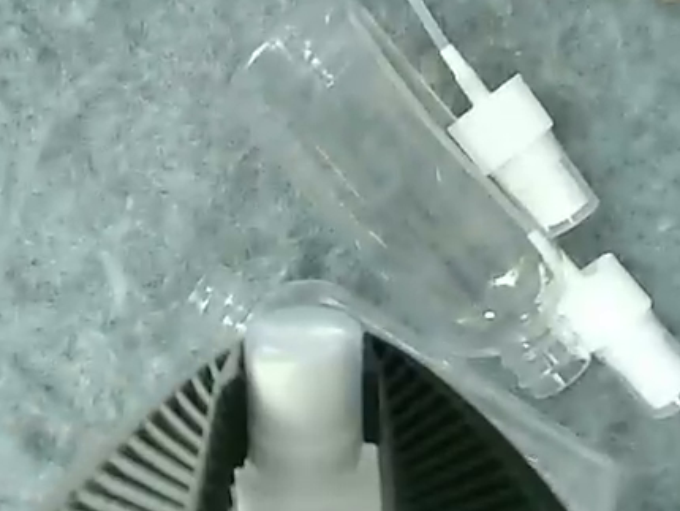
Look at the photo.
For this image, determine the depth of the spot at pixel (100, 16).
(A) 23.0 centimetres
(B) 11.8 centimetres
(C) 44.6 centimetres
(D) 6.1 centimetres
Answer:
A
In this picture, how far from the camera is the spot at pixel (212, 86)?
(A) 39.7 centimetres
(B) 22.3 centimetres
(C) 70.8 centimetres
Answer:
B
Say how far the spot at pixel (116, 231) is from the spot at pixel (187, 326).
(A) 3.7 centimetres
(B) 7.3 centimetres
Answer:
A
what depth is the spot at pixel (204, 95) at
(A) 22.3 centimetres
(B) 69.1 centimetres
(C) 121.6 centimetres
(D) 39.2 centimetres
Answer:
A
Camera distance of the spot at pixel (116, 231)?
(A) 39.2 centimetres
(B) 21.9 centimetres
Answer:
B
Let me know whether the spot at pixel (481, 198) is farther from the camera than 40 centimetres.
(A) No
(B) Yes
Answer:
A
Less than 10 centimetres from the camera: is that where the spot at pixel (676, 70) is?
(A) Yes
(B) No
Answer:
B
